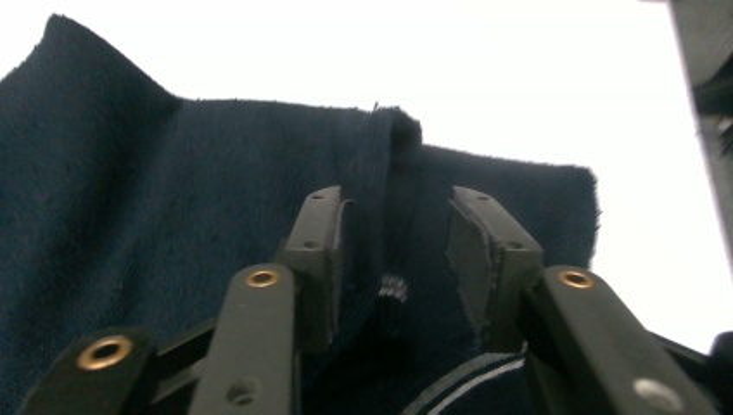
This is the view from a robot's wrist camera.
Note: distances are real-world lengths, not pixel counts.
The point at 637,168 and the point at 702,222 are 3.5 centimetres apart.
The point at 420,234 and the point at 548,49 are 17.2 centimetres apart.
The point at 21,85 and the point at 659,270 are 29.2 centimetres apart.
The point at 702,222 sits 16.5 centimetres from the camera.
